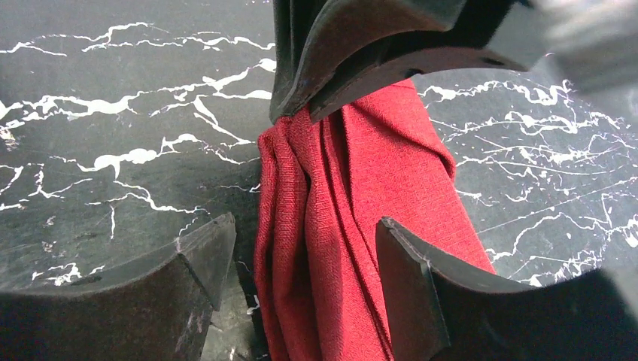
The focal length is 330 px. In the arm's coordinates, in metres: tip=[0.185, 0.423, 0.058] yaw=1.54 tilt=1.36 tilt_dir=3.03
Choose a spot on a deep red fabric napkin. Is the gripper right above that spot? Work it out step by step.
Deep red fabric napkin: at (357, 168)
Where the gripper would land: (302, 222)
Error right in the image ≈ 0.044 m
Error up in the image ≈ 0.048 m
Image right, in the arm's axes = (cos(yaw), sin(yaw)) = (cos(1.54), sin(1.54)) = (0.031, 1.000)
Image up, in the arm's axes = (-sin(yaw), cos(yaw)) = (-1.000, 0.031)
Move = error right × image right + error up × image up = 0.044 × (0.031, 1.000) + 0.048 × (-1.000, 0.031) = (-0.047, 0.045) m
Target = tip + move = (0.185, 0.423) + (-0.047, 0.045) = (0.138, 0.468) m
Length of the move = √((-0.047)² + 0.045²) = 0.065 m
Lined up (within 0.02 m)? 0.065 ≥ 0.02, so no
